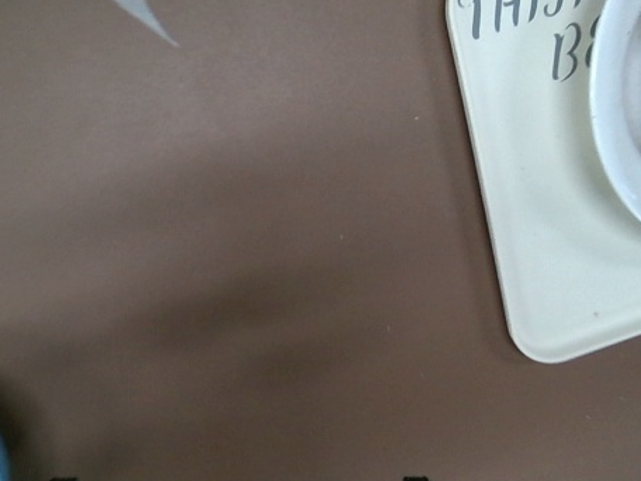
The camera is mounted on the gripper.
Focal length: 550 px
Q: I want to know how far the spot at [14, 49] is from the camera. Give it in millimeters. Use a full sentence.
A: The camera sees the spot at [14, 49] at a depth of 293 mm.
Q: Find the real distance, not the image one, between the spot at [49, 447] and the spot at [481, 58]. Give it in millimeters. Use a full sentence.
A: The real-world distance between the spot at [49, 447] and the spot at [481, 58] is approximately 365 mm.
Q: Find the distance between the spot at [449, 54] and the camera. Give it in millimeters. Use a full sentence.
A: In camera coordinates, the spot at [449, 54] has a depth of 340 mm.
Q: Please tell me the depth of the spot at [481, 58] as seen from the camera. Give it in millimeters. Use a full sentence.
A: The z-distance from the camera to the spot at [481, 58] is 343 mm.
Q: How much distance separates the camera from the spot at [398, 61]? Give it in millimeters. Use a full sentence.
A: The distance from the camera to the spot at [398, 61] is 335 mm.
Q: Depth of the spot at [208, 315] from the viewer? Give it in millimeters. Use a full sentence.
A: Seen from the camera, the spot at [208, 315] lies at a depth of 338 mm.
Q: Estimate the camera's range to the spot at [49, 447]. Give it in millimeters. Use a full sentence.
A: The camera sees the spot at [49, 447] at a depth of 332 mm.
